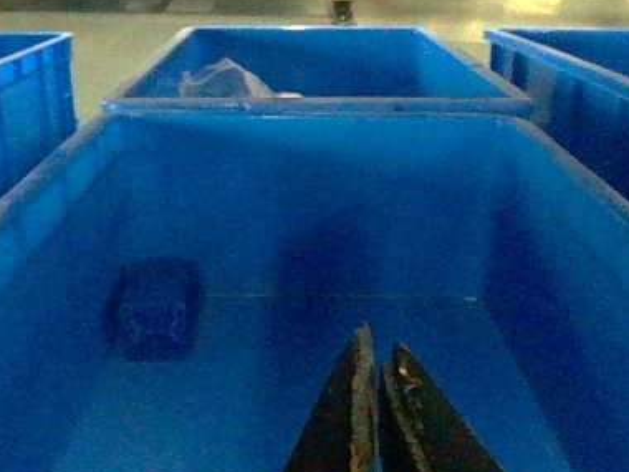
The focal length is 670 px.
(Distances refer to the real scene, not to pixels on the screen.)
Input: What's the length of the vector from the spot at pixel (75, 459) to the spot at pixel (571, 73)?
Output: About 22.2 inches.
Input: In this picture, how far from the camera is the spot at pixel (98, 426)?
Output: About 16.5 inches.
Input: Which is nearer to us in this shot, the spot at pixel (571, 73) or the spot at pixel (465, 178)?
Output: The spot at pixel (465, 178).
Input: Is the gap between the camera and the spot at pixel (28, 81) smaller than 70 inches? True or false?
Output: True.
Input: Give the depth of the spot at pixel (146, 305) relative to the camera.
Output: About 18.2 inches.
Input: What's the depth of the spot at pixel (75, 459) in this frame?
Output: About 15.5 inches.
